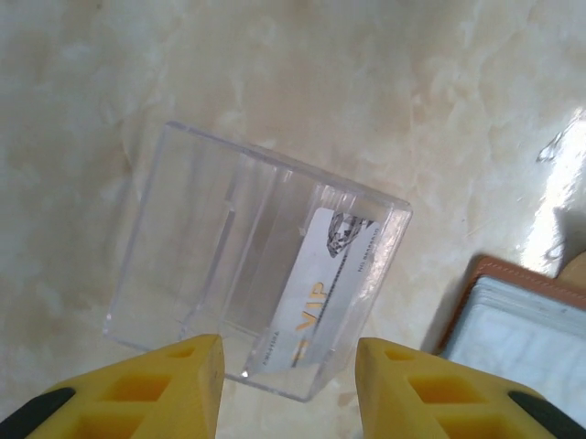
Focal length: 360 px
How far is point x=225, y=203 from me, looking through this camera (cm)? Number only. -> 21.1
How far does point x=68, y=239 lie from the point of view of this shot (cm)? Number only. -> 23.1
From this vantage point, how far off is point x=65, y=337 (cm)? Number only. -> 24.0
